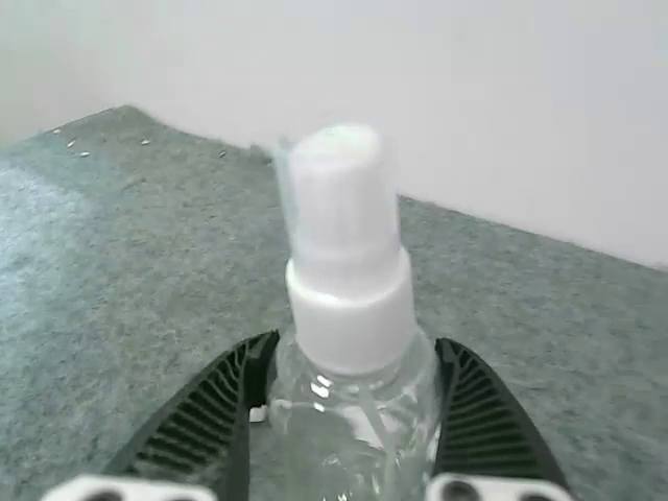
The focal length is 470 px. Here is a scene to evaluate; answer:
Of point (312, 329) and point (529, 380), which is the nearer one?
point (312, 329)

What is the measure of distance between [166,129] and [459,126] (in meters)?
0.34

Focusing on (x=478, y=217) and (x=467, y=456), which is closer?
(x=467, y=456)

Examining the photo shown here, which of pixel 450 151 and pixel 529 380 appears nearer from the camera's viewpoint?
pixel 529 380

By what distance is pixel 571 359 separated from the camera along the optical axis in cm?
27.0

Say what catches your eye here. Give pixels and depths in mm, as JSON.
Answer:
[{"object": "bottle", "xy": [355, 419], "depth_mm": 110}]

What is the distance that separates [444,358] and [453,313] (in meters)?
0.19

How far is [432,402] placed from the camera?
10.7cm

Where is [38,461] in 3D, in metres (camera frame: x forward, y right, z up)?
(0.251, -0.155, -0.114)

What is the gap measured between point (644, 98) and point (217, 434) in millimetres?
315

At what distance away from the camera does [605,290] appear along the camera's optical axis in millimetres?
312

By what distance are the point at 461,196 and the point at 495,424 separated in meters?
0.30

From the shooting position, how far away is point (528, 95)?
0.32 metres

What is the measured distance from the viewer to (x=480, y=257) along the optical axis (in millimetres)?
335

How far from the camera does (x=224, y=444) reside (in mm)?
89

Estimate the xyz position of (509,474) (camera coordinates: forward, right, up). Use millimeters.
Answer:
(80, 30, -38)

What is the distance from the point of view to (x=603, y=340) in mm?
281

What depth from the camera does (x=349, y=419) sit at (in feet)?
0.36
